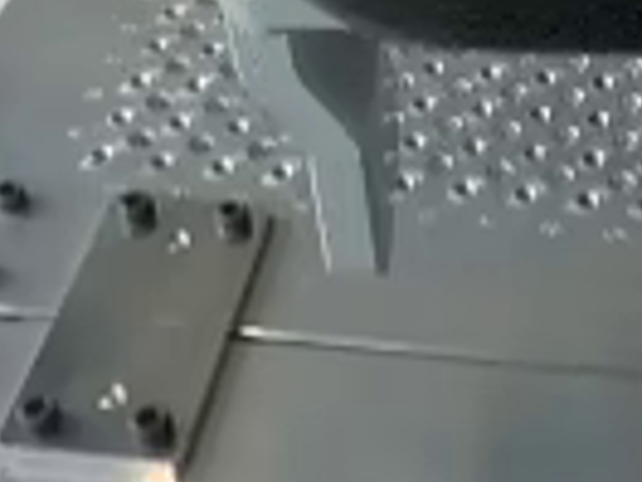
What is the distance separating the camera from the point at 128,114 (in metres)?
0.512

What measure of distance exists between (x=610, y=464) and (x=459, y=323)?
0.065 m

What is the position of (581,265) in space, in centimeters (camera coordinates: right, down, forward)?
(7.8, 0.8, 44.3)

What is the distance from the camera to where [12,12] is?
0.559 m

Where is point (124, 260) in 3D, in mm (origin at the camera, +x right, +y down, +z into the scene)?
(-58, 6, 455)

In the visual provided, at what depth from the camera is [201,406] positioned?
1.358ft

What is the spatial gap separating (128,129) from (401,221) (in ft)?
0.339

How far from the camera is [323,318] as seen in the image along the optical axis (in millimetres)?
437

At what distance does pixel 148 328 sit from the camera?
43.4 centimetres

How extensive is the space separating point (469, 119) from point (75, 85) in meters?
0.137

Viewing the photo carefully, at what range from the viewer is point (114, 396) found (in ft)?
1.368

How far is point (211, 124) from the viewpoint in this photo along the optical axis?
1.654ft

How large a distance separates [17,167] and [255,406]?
132 mm

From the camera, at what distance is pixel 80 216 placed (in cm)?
47.7

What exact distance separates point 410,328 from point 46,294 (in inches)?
4.29

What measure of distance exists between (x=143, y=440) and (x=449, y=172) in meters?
0.137

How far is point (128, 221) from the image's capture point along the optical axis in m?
0.463

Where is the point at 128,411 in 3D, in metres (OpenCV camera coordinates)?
(-0.051, 0.045, 0.412)
